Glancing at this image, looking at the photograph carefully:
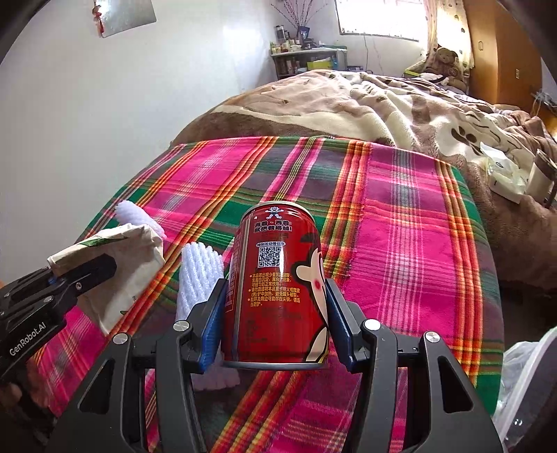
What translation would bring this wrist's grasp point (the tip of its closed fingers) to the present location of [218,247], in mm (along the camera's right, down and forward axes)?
(-51, -21, 63)

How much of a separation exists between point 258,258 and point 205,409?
0.111 m

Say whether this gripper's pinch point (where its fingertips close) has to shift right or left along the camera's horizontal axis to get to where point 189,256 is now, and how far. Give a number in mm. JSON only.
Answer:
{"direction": "left", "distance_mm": 64}

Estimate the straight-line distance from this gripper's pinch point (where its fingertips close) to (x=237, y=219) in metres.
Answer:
0.105

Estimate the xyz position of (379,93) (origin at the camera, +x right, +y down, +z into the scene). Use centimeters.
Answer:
(36.3, -47.1, 55.4)

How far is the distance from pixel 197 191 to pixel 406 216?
0.247 m

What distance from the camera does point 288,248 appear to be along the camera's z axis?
0.318 ft

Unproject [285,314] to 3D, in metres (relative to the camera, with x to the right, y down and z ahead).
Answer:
(0.005, 0.032, 0.078)

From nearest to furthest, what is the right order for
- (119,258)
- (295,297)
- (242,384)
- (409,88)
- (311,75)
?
(295,297) < (242,384) < (119,258) < (409,88) < (311,75)

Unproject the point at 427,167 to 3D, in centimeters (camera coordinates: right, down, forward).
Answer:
(20.2, -8.4, 21.8)

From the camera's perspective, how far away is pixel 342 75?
39.75 inches

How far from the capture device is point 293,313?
0.079 meters

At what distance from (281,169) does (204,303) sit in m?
0.203

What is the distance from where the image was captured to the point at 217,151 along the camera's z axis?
333 millimetres

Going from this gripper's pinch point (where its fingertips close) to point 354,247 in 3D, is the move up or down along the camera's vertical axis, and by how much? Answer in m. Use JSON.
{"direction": "up", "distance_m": 0.023}

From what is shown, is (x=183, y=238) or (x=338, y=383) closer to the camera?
(x=338, y=383)

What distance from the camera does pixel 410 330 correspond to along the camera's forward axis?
0.358 ft

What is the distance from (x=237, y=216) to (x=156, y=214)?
0.122 m

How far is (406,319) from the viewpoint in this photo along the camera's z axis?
11.5 cm

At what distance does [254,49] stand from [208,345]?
2235 millimetres

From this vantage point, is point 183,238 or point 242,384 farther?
point 183,238

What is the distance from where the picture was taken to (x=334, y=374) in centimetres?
10.4

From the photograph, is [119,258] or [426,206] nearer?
[119,258]

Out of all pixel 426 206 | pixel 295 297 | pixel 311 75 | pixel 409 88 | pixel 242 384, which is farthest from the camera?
pixel 311 75

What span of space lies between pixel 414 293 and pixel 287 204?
0.369 ft

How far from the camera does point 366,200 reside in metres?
0.195

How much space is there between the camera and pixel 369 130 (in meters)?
0.414
